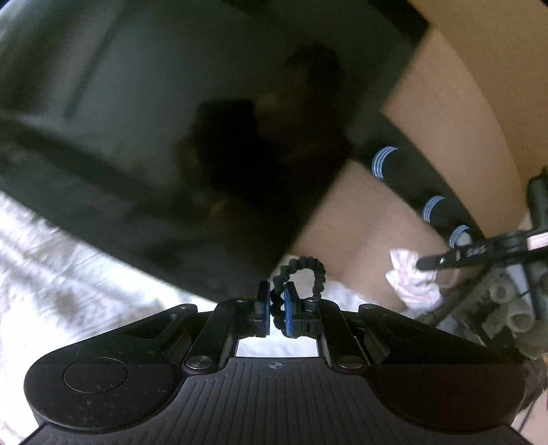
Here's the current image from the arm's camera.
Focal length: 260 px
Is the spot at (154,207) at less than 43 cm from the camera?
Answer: Yep
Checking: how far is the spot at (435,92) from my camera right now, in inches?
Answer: 11.5 in
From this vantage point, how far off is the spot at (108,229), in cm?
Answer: 20.1 cm
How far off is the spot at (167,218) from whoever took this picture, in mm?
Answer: 212 mm
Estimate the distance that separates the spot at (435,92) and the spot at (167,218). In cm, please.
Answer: 40.6 cm
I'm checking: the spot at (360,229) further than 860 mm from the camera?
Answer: Nope
